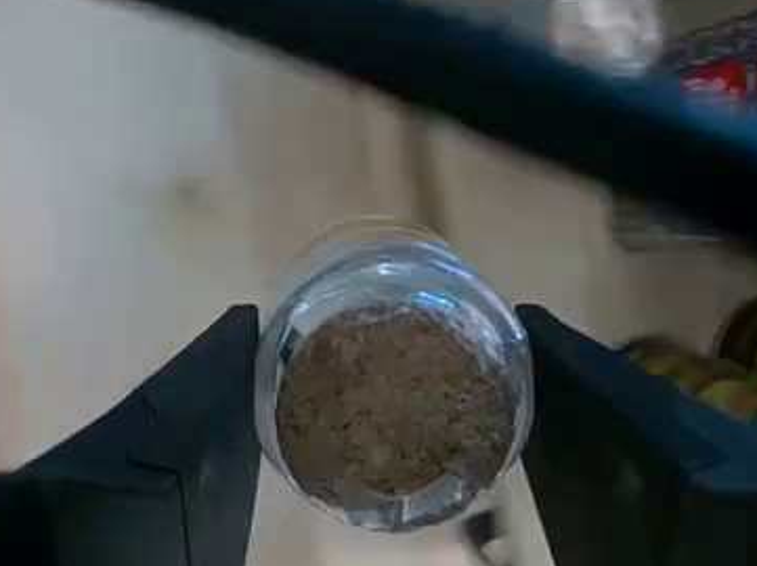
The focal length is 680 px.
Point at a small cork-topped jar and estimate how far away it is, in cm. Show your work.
Position in the image: (391, 365)
Edges: (288, 284), (490, 485)
Span in pixels = √((490 − 288)² + (485 − 284)²) = 285 px
Actual span ≈ 3.8 cm
Depth = focal length × actual span / span in pixels = 680 × 3.8 / 285 = 9.1 cm
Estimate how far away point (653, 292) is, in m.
0.230
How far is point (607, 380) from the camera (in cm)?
7.7
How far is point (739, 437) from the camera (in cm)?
6.4
